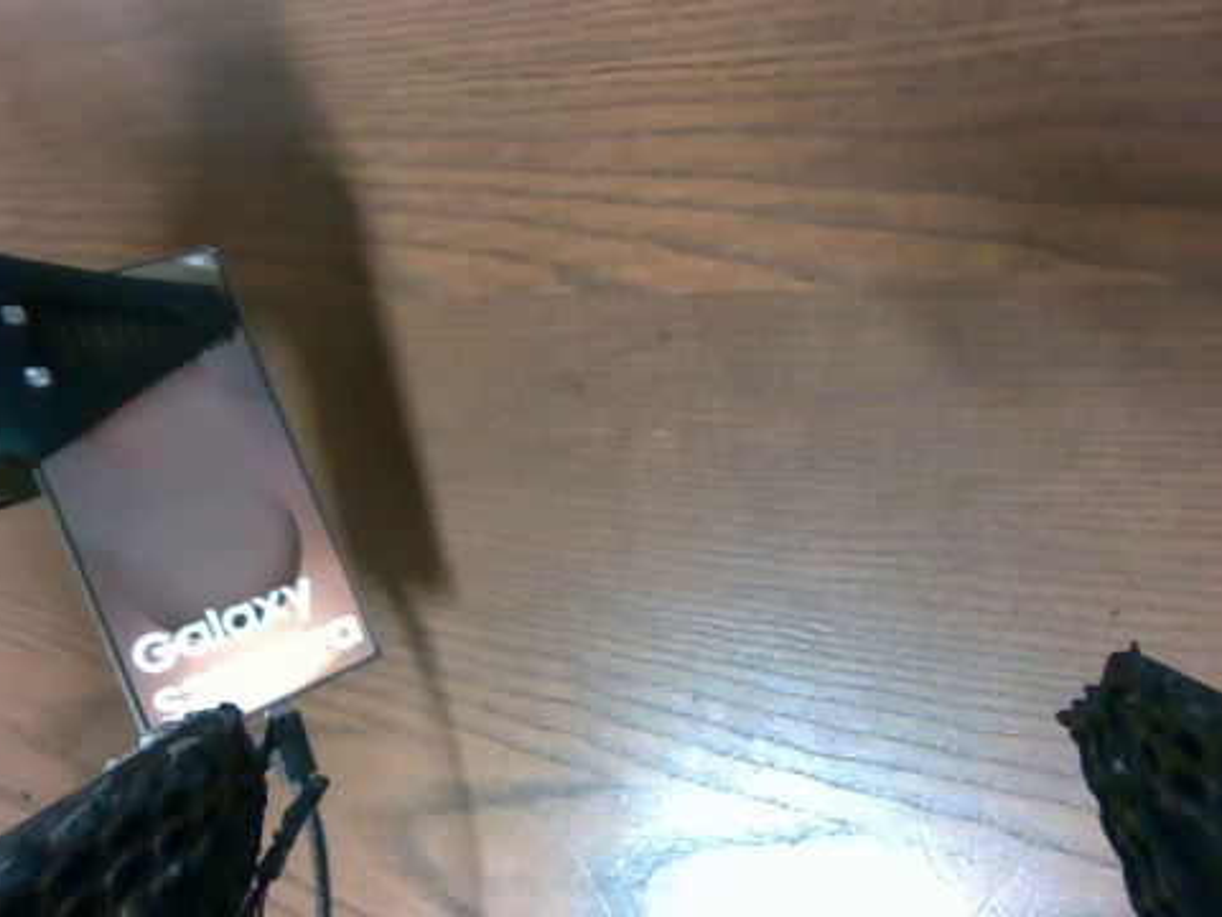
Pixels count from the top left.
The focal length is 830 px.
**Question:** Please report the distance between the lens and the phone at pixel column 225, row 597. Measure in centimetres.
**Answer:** approx. 27.9 cm

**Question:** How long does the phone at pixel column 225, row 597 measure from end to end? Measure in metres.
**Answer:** approx. 0.113 m

